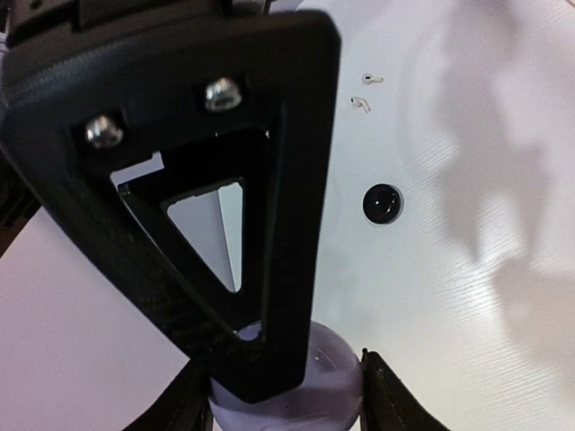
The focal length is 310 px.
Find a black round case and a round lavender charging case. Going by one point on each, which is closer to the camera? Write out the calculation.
Black round case: pixel (382, 204), depth ~ 35.4 cm
Round lavender charging case: pixel (305, 387), depth ~ 7.3 cm
Compare the depths: 7.3 < 35.4
Closer to the camera: round lavender charging case
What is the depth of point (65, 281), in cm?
37.9
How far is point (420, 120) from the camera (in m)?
0.343
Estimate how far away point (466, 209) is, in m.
0.290
